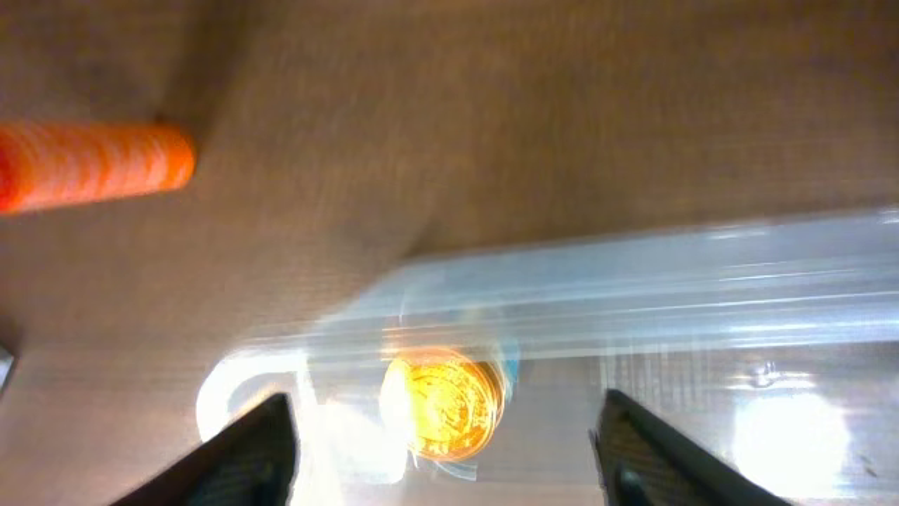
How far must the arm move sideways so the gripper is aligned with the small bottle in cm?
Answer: left 12.8
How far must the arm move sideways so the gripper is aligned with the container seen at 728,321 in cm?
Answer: right 10.7
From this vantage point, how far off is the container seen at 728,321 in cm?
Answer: 17.3
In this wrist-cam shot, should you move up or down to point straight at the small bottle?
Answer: up
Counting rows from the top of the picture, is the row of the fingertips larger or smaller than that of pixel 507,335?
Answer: larger
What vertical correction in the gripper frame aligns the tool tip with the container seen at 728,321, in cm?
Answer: down 2.7
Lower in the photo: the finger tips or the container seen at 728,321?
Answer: the finger tips
